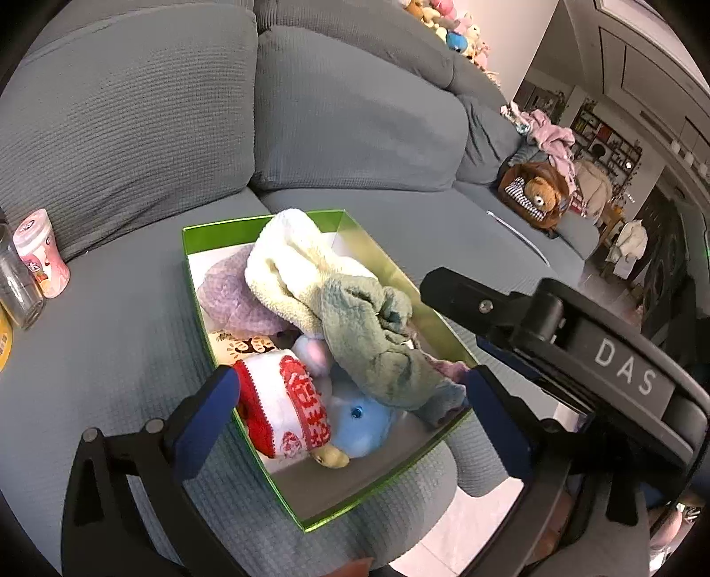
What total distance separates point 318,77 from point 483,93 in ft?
2.986

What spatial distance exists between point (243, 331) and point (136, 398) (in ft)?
0.419

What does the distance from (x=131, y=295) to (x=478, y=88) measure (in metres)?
1.259

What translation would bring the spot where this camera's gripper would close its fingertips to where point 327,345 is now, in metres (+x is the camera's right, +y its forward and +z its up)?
(-0.017, 0.042, -0.002)

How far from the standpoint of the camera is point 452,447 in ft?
0.832

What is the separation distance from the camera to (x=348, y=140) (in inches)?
18.39

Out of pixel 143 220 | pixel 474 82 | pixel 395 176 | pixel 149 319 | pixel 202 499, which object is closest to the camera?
pixel 202 499

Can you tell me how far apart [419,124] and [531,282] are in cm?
45.3

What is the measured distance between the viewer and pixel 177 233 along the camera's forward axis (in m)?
0.315

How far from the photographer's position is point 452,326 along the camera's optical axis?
1.131 feet

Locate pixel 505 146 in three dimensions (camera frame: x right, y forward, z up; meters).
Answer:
(0.644, 0.910, 0.607)

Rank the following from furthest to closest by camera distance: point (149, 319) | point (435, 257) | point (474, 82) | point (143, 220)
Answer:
point (474, 82)
point (435, 257)
point (143, 220)
point (149, 319)

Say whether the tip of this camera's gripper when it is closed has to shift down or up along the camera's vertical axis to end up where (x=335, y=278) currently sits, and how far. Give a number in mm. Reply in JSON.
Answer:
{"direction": "up", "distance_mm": 41}

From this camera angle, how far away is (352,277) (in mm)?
170

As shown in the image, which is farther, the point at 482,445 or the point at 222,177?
the point at 222,177

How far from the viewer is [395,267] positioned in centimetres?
27.5

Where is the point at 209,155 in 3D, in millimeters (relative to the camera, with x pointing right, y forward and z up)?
(-213, 322, 197)

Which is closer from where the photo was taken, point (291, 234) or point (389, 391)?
point (389, 391)

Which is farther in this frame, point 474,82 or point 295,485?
point 474,82

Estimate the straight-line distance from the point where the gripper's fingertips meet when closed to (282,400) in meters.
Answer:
0.048

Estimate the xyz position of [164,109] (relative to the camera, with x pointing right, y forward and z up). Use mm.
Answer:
(-244, 226, 231)

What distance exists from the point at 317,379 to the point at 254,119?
41.8 centimetres

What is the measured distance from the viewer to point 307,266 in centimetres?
19.4

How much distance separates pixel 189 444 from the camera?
0.206ft

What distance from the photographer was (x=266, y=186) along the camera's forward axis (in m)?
0.447

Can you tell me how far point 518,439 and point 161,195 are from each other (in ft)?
1.424

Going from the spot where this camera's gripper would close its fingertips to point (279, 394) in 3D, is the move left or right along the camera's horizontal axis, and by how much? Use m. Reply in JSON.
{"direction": "left", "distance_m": 0.041}
